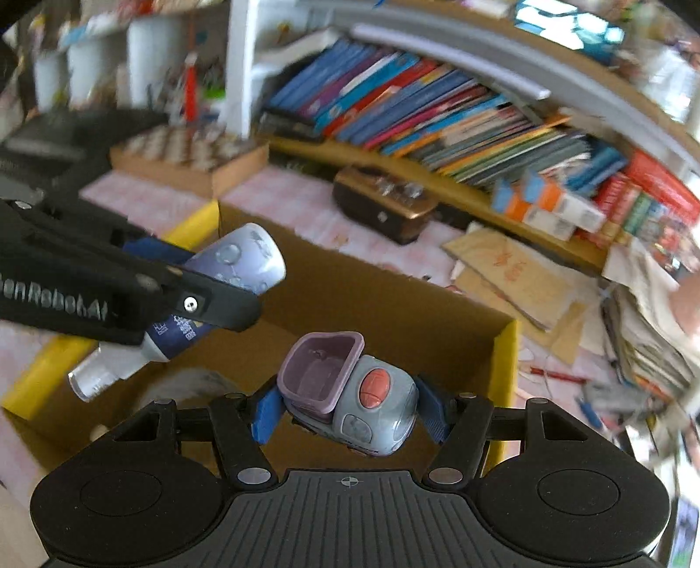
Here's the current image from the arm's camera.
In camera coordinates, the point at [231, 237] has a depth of 0.13 meters.
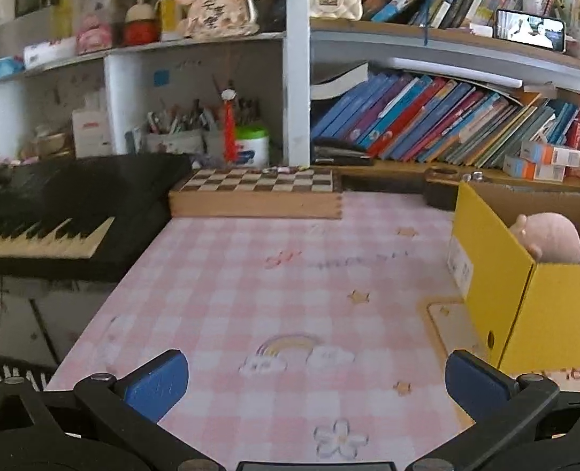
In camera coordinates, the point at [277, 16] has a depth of 0.68 meters.
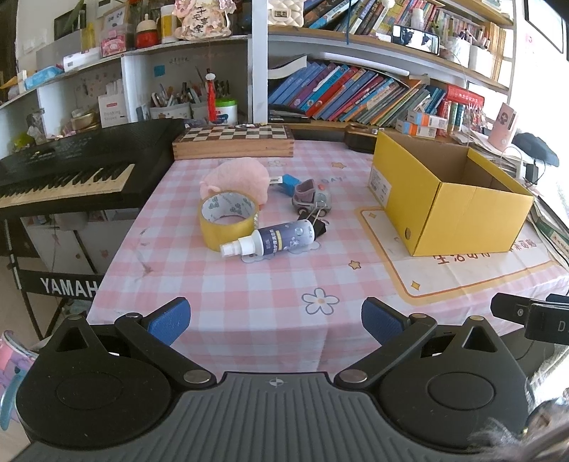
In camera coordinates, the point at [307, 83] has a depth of 0.68 meters.
